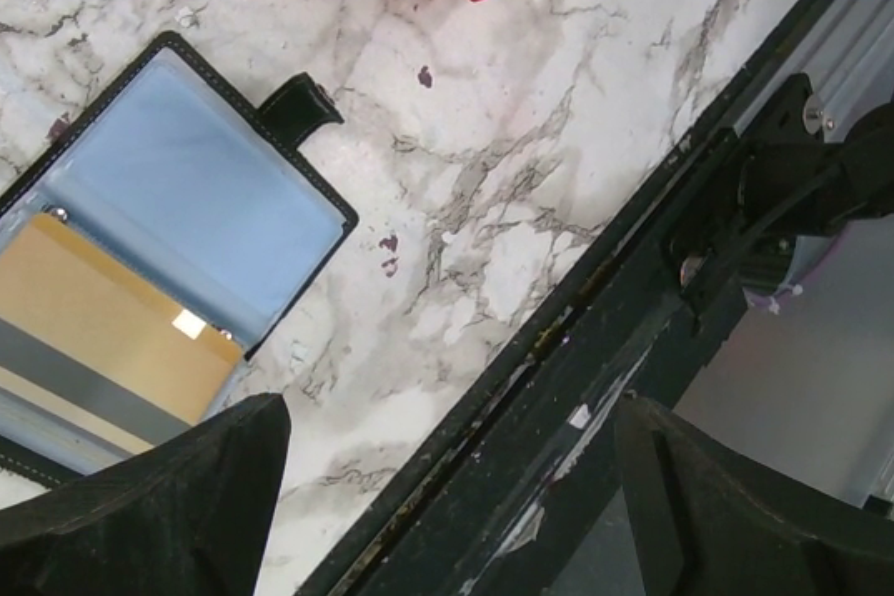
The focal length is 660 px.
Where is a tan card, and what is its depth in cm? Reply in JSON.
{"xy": [84, 322], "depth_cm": 22.2}
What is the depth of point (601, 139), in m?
0.38
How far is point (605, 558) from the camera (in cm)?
45.8
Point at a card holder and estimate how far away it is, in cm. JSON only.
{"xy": [300, 105], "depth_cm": 25.0}
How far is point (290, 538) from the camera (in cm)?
30.7
